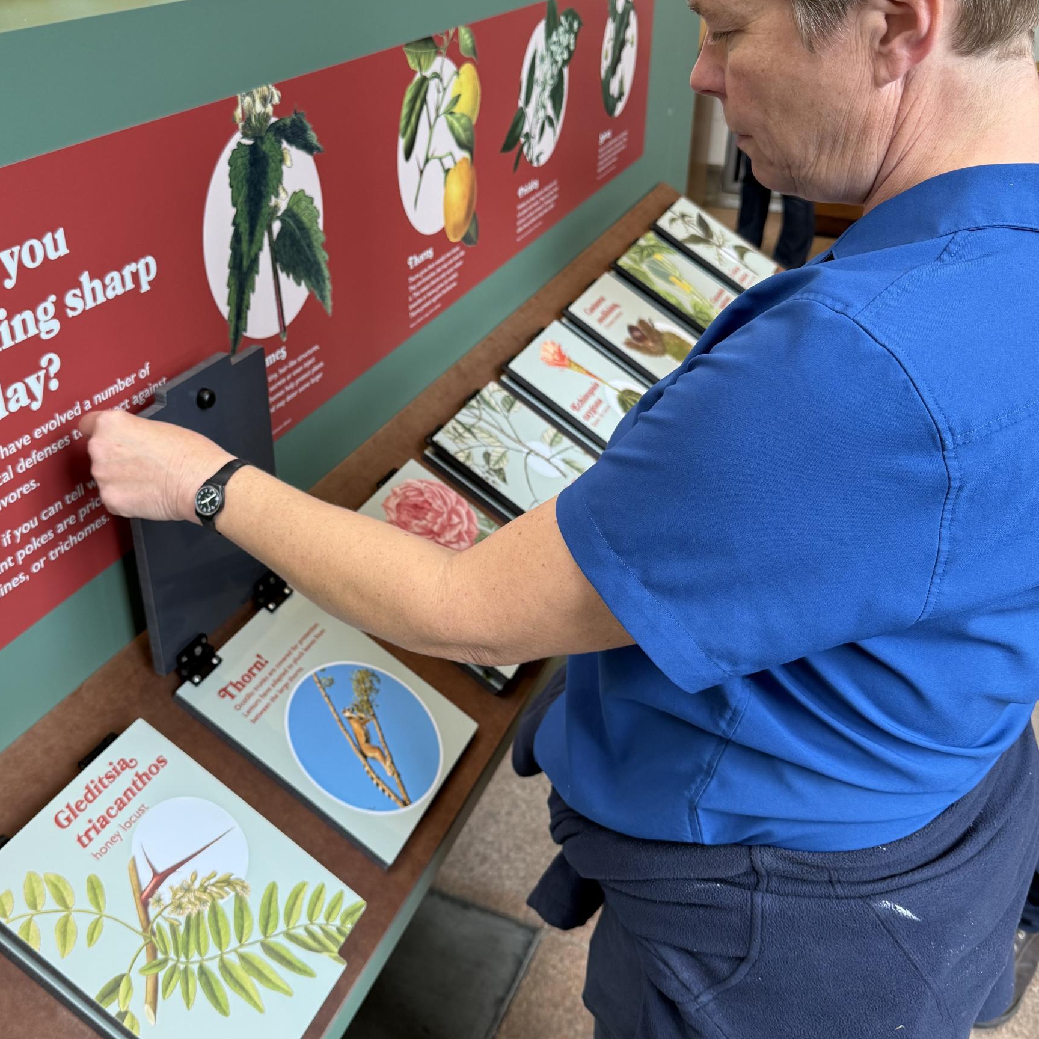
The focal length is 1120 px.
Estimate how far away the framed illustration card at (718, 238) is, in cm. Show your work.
Edges: (667, 210), (762, 279)
Real span ≈ 27.2 cm
Span in the image = √((762 − 667)² + (279 − 210)²) = 117 px
Distance from the camera = focal length × real span ÷ span in the image = 1120 × 27.2 ÷ 117 = 260.4 cm
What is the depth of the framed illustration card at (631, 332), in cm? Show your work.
Edges: (585, 291), (680, 363)
Real span ≈ 22.6 cm
Span in the image = √((680 − 585)² + (363 − 291)²) = 119 px
Distance from the camera = focal length × real span ÷ span in the image = 1120 × 22.6 ÷ 119 = 212.7 cm
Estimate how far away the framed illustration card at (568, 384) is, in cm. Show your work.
Edges: (527, 345), (623, 418)
Real span ≈ 20.2 cm
Span in the image = √((623 − 527)² + (418 − 345)²) = 121 px
Distance from the camera = focal length × real span ÷ span in the image = 1120 × 20.2 ÷ 121 = 187.0 cm
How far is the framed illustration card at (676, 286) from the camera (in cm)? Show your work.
Edges: (630, 247), (721, 312)
Real span ≈ 23.6 cm
Span in the image = √((721 − 630)² + (312 − 247)²) = 112 px
Distance from the camera = focal length × real span ÷ span in the image = 1120 × 23.6 ÷ 112 = 236.0 cm
